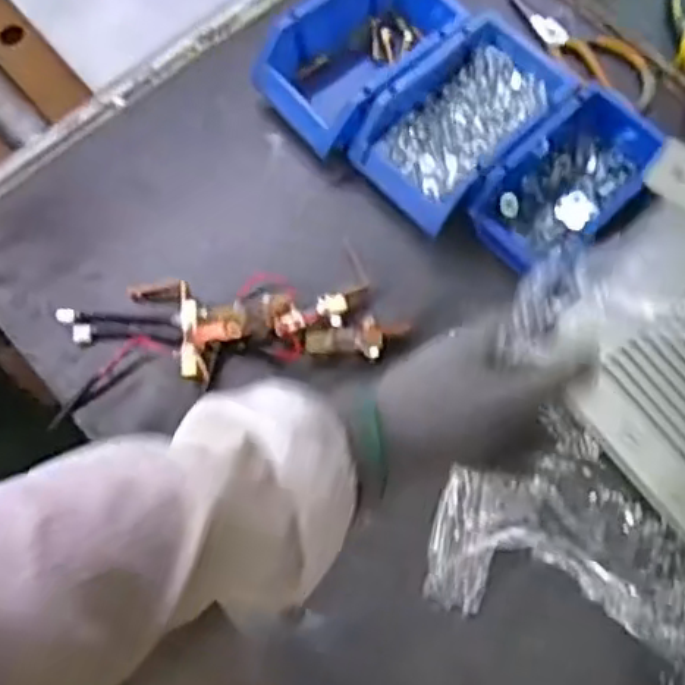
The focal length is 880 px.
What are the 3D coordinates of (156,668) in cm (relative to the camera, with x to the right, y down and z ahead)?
(-27.8, 48.9, 138.0)

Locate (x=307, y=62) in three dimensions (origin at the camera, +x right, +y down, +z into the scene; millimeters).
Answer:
(-33, -263, 813)

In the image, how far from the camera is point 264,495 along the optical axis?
0.386 m

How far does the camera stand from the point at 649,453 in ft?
2.082

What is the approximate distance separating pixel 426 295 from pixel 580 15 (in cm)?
32.6

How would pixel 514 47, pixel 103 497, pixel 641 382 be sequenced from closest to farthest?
pixel 103 497
pixel 641 382
pixel 514 47

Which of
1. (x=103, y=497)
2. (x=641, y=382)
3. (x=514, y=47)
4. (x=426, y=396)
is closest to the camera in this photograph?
(x=103, y=497)

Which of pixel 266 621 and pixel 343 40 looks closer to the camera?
pixel 266 621

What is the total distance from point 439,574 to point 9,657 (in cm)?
40.2

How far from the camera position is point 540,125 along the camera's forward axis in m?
0.726

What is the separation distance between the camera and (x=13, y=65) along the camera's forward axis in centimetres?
112.3

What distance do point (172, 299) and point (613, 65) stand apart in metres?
0.468

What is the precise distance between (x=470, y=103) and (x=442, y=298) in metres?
0.179

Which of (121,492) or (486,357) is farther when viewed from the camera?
(486,357)

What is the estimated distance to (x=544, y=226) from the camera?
0.757 meters

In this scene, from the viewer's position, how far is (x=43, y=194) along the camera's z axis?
82.7 centimetres

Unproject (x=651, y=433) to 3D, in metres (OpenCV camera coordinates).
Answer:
(0.228, 0.067, 0.637)

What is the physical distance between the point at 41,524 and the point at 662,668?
1.618 feet

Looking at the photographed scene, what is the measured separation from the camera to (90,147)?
0.838 m

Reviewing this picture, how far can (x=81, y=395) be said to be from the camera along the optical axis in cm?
73.8

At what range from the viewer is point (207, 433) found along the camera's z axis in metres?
0.396

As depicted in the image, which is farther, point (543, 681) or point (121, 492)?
point (543, 681)
